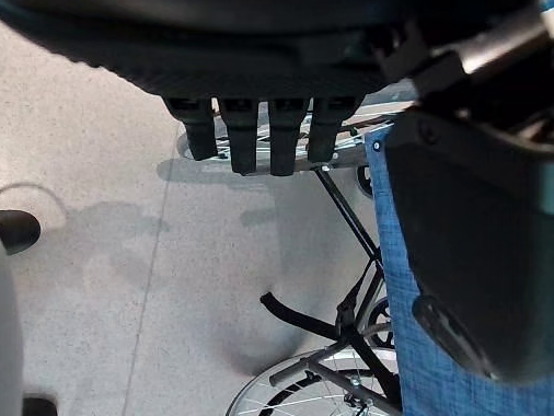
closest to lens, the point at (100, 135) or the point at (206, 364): The point at (100, 135).
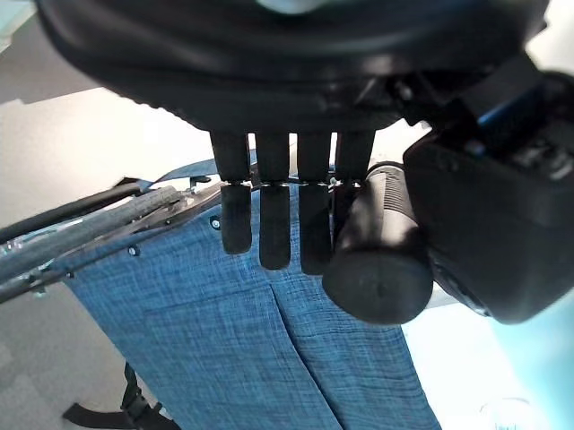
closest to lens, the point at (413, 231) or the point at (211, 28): The point at (211, 28).
